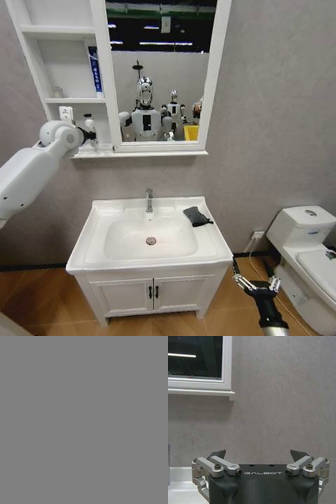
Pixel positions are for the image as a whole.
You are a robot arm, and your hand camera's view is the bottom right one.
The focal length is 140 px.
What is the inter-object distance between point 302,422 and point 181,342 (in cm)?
76.9

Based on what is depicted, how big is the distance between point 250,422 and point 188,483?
1.401 feet

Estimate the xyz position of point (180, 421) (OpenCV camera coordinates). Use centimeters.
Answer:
(-37.8, 0.6, 71.4)

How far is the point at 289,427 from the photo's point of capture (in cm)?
78.4

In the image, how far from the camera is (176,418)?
28.05 inches

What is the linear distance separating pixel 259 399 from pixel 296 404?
221 millimetres

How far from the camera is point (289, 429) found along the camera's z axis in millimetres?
784

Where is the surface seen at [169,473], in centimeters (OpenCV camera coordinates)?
(-39.6, 25.8, 65.1)

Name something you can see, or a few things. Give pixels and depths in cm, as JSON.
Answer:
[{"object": "wall", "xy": [288, 395], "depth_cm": 79.7}]

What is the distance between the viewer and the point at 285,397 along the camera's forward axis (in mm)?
794

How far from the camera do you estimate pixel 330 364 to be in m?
0.841

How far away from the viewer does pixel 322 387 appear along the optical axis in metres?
0.825

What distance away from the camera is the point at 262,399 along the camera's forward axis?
0.778 meters

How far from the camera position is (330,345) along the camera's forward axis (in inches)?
33.45

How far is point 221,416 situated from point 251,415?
0.534ft
